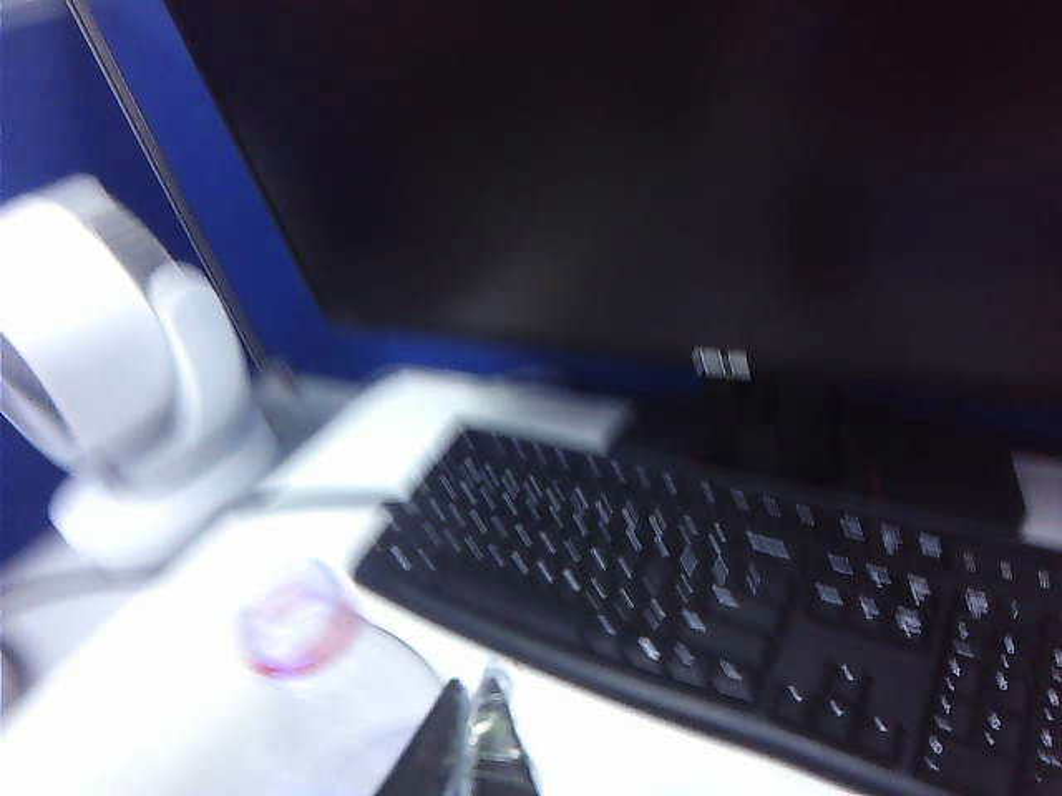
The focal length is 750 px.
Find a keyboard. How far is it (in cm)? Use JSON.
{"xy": [868, 645], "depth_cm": 36.9}
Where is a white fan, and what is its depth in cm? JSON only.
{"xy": [123, 368], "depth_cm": 60.5}
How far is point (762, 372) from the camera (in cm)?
38.0
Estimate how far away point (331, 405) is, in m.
0.861
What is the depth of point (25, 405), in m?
0.626
